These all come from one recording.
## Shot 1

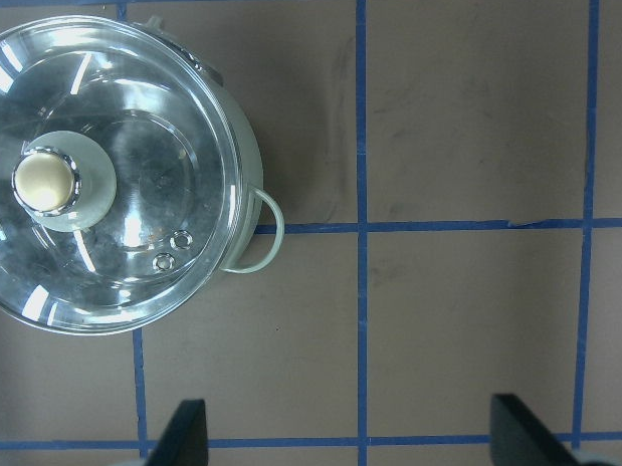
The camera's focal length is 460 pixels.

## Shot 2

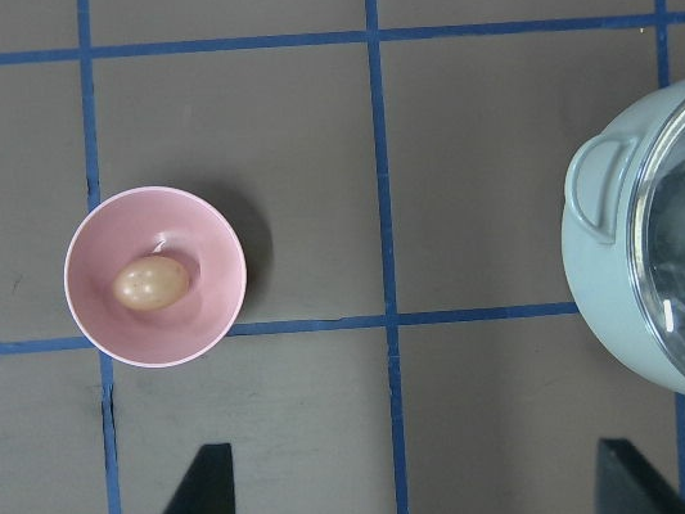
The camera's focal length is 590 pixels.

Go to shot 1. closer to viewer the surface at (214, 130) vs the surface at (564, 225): the surface at (214, 130)
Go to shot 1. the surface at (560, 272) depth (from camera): 0.492 m
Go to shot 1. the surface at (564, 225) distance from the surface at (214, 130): 0.371 m
